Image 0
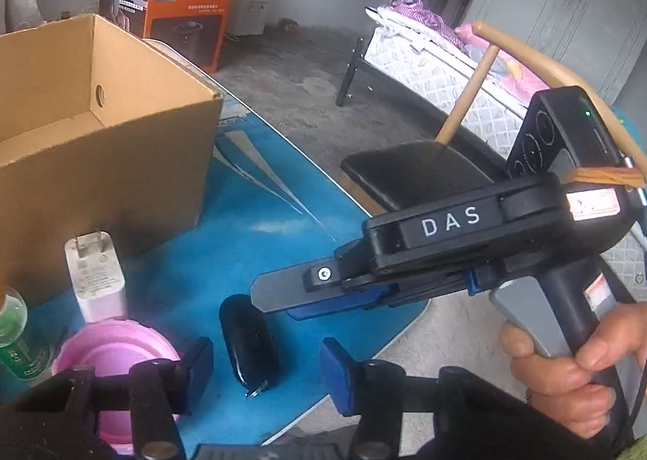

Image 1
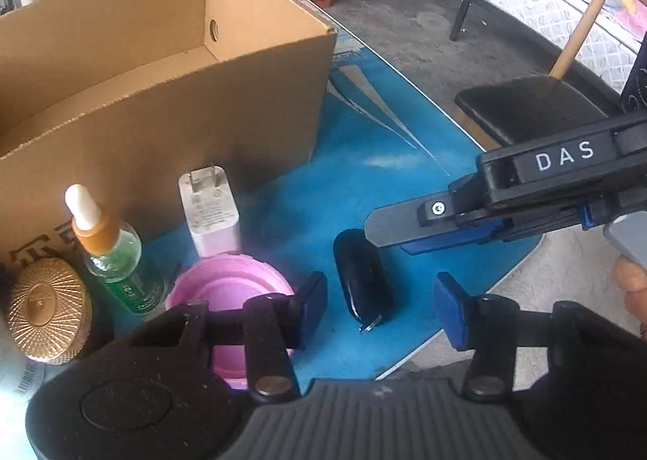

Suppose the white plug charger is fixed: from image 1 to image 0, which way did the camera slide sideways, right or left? right
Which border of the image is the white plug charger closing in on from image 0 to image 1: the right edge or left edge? right edge
